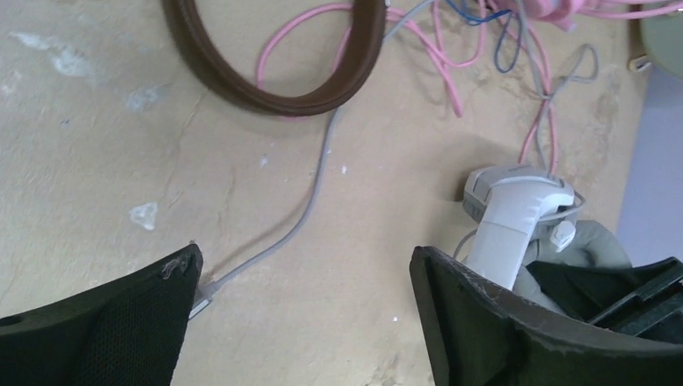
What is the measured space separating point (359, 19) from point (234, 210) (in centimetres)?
16.6

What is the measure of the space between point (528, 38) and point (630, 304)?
11.67 inches

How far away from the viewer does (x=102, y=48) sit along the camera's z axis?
205 mm

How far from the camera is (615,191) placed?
65.9cm

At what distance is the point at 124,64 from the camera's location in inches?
8.37

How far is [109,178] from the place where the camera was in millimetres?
217

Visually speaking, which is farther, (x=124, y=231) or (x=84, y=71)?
(x=124, y=231)

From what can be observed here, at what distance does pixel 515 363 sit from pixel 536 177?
12.50 inches

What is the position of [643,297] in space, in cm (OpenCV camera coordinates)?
(25.4, 8.8, 32.3)

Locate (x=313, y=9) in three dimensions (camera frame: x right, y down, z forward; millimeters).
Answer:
(-21, -134, 276)

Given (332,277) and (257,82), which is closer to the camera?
(257,82)

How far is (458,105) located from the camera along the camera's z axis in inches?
14.94

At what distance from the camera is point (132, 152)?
0.222 meters

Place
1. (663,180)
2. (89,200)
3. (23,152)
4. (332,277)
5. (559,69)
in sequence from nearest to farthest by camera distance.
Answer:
(23,152)
(89,200)
(332,277)
(559,69)
(663,180)

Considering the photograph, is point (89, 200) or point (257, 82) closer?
point (89, 200)

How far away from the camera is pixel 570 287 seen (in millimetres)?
355

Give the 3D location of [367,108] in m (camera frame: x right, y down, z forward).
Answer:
(0.021, -0.071, 0.319)

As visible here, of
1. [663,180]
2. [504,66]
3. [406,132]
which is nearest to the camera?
[406,132]

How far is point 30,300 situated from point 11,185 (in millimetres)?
64

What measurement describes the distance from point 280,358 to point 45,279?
0.571 feet

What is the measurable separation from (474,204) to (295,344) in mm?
217

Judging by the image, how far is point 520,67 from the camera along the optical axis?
0.440 metres

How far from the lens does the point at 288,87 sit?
274mm
